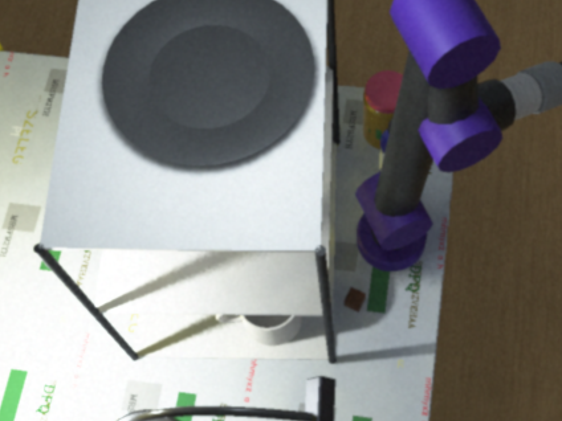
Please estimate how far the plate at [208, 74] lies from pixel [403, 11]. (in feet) around 0.8 ft
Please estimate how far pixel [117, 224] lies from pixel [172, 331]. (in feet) around 1.4 ft
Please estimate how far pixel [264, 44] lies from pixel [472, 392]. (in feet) around 3.8 ft
